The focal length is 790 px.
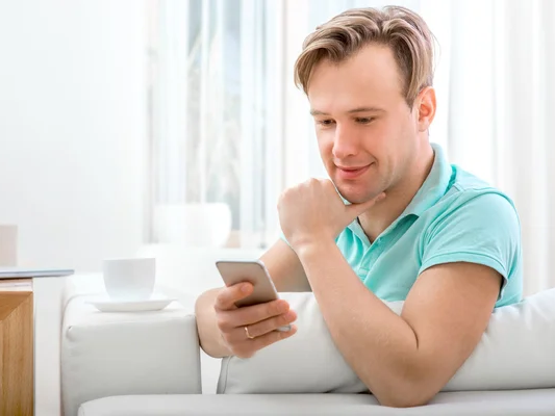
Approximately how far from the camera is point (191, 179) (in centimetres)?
392

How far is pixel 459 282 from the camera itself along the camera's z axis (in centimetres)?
106

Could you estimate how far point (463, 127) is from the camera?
2455 mm

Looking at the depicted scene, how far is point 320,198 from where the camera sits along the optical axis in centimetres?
122

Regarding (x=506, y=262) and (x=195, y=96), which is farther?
(x=195, y=96)

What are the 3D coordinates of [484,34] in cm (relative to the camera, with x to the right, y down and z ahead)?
(62, -52, 237)

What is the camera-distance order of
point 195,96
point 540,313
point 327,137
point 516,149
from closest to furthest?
point 540,313 → point 327,137 → point 516,149 → point 195,96

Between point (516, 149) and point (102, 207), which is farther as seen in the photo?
point (102, 207)

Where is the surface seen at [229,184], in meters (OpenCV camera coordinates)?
(-0.23, -0.11, 3.76)

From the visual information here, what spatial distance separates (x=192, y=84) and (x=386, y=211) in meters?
2.68

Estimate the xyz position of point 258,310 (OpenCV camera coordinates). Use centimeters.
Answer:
(-2, 13, 100)

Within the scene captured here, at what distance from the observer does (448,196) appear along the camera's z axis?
1.25 metres

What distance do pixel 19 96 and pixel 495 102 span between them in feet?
8.43

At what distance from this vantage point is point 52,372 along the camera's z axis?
2007 mm

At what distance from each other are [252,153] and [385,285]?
240 centimetres

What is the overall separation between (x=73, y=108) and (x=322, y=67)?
304 cm

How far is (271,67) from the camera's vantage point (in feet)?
11.7

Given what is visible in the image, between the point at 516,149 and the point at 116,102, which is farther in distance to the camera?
the point at 116,102

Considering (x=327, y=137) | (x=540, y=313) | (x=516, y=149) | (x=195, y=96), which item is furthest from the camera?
(x=195, y=96)

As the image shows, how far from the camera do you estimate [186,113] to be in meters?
3.90

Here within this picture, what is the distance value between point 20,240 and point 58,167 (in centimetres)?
41

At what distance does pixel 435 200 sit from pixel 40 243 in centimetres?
310

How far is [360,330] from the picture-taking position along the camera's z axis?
100cm
